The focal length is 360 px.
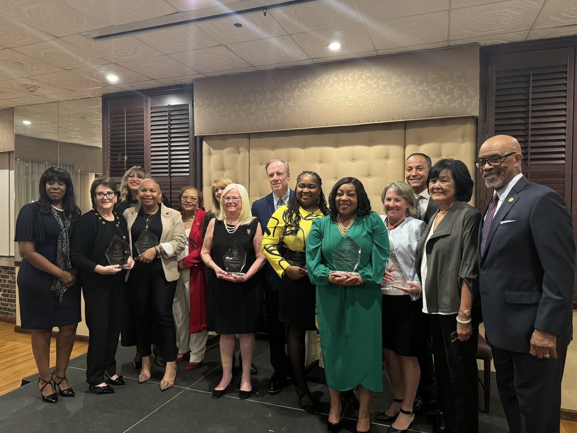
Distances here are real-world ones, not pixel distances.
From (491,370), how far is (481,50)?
9.31ft

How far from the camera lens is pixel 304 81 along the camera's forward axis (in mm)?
3713

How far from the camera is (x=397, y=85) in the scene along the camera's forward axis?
3.39 metres

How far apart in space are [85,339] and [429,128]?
4.92 meters

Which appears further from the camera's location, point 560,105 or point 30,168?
point 30,168

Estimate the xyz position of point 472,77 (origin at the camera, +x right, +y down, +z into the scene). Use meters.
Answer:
(1.60, -1.20, 3.16)

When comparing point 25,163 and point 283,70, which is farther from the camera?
point 25,163

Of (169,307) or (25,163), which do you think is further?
(25,163)

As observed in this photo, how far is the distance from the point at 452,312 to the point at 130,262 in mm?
2141

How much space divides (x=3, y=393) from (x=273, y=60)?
4.18 metres

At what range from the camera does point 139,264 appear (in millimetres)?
2713

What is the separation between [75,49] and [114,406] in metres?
3.00

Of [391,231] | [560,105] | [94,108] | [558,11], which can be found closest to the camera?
[391,231]

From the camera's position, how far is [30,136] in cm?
542

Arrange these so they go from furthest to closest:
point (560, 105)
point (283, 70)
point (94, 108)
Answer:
point (94, 108)
point (283, 70)
point (560, 105)

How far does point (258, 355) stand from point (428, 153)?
2446mm

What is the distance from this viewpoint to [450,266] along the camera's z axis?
186 cm

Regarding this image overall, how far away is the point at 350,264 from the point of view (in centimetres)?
204

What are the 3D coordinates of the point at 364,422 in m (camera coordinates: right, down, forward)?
(0.44, 1.18, 2.09)

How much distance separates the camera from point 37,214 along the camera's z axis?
249cm

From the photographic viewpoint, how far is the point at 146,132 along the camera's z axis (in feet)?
14.9

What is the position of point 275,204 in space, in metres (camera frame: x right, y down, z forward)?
(-0.10, -0.10, 2.90)

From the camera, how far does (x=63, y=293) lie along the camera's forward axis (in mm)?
2562
